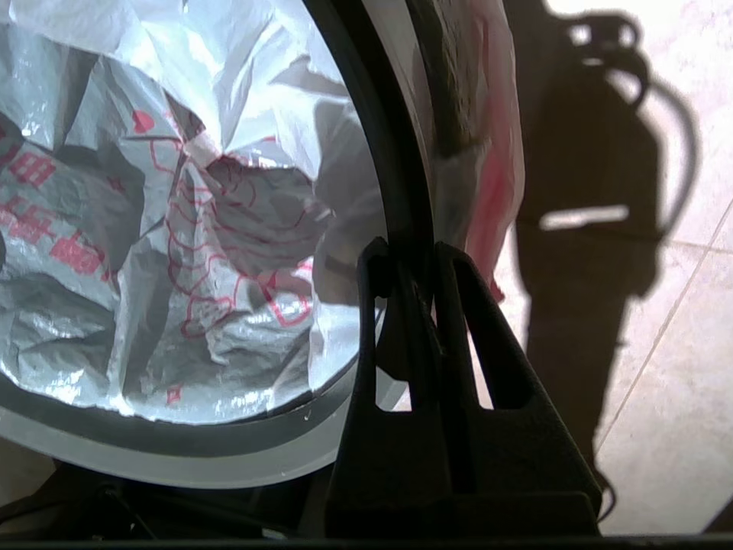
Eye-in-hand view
What's the z-distance of the spot at pixel column 538, row 224 from the camera?
Answer:
432 millimeters
What's the z-distance of the spot at pixel column 666, row 344 from the camera?
Answer:
472 millimeters
What's the z-distance of the spot at pixel column 413, row 143 from the camera?
Answer:
108 millimeters
What's the z-distance of the spot at pixel column 231, row 321 from the camera?
Answer:
220 millimeters
What's the z-distance of the spot at pixel column 66, row 291 from the camera?
Answer:
242 millimeters
What's the z-distance of the spot at pixel column 666, row 420 from the camera?
Answer:
524 millimeters
